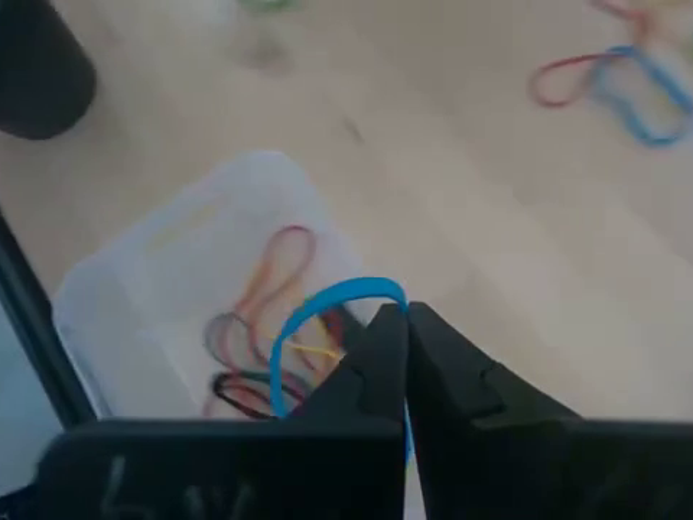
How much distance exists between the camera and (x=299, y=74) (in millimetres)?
332

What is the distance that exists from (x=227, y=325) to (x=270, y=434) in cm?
26.9

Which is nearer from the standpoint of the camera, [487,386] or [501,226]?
[487,386]

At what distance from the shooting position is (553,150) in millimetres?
297

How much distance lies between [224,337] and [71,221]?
140mm

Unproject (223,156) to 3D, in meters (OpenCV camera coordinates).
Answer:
(-0.085, -0.071, 0.323)

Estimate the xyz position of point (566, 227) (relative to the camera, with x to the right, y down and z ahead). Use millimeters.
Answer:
(135, -20, 284)

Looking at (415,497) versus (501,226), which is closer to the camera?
(415,497)

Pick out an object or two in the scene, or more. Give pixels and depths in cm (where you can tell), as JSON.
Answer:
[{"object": "blue rubber band", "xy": [321, 321]}, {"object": "bin", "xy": [163, 260], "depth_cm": 30.9}]

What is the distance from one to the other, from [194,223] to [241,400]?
0.394 feet

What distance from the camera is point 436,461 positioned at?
0.074m

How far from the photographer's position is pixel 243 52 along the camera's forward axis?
342 mm

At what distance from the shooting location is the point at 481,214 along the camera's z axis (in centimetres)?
29.2

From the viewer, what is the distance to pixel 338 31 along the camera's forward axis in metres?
0.337

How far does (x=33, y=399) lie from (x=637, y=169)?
40.3 cm

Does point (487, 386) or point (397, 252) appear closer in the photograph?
point (487, 386)

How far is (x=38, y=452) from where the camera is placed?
28.6cm

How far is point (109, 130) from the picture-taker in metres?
0.339
